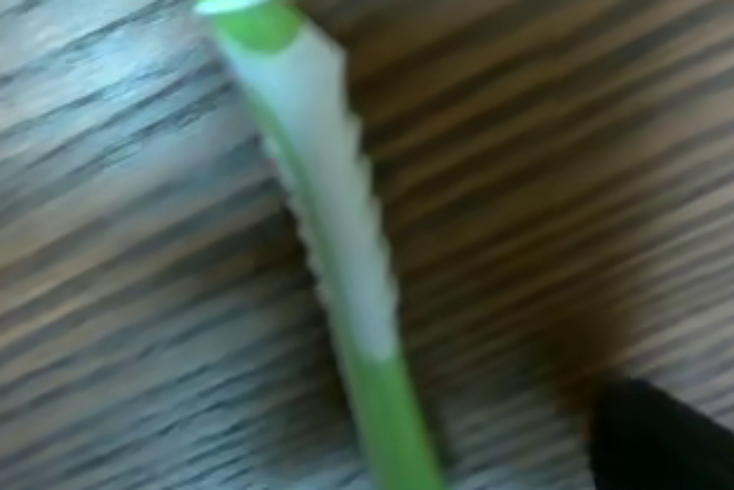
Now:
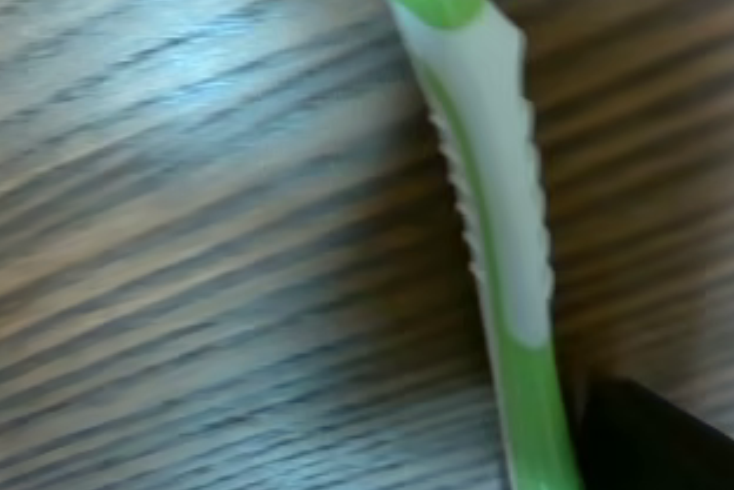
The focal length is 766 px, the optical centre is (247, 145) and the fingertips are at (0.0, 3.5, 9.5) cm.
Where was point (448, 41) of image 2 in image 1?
[269, 65]
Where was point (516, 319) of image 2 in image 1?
[362, 335]
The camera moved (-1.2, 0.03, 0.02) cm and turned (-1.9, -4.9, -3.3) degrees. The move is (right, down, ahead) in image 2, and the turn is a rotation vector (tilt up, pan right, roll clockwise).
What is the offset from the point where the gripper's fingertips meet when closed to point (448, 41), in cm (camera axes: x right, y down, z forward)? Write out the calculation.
Match in image 1: (269, 65)
Lens distortion: small
With the camera's turn undone = (269, 65) rotated by (1.9, 4.9, 3.3) degrees = (340, 42)
Shift in x = 340 - 448 = -108 px
Pixels from centre = 340 - 247 = 93 px
Depth = (focal length * move right - pixels from centre * move ahead) / shift = (766 * (-1.2) - 93 * 0.02) / (-108) = (-919.2 - 1.86) / (-108) = -921.06 / (-108) = 8.5 cm
Right of the camera = (x - centre x) * depth / focal length = (448 - 247) * 8.5 / 766 = 2.2 cm
Down from the camera = (y - centre y) * depth / focal length = (41 - 145) * 8.5 / 766 = -1.2 cm
Offset = (right, down, depth) - fingertips = (2.2, -1.2, 8.5) - (0.0, 3.5, 9.5) = (2.2, -4.7, -1.0) cm
Would the fingertips close on that exact spot? no
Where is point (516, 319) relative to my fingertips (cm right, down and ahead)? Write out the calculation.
Match in image 1: (362, 335)
Lens distortion: small
With the camera's turn undone = (362, 335) rotated by (1.9, 4.9, 3.3) degrees = (418, 319)
Shift in x = 418 - 516 = -98 px
Pixels from centre = 418 - 247 = 171 px
Depth = (focal length * move right - pixels from centre * move ahead) / shift = (766 * (-1.2) - 171 * 0.02) / (-98) = (-919.2 - 3.42) / (-98) = -922.62 / (-98) = 9.4 cm
Right of the camera = (x - centre x) * depth / focal length = (516 - 247) * 9.4 / 766 = 3.3 cm
Down from the camera = (y - centre y) * depth / focal length = (319 - 145) * 9.4 / 766 = 2.1 cm
Offset = (right, down, depth) - fingertips = (3.3, 2.1, 9.4) - (0.0, 3.5, 9.5) = (3.3, -1.4, -0.1) cm
Would the fingertips close on that exact spot? maybe
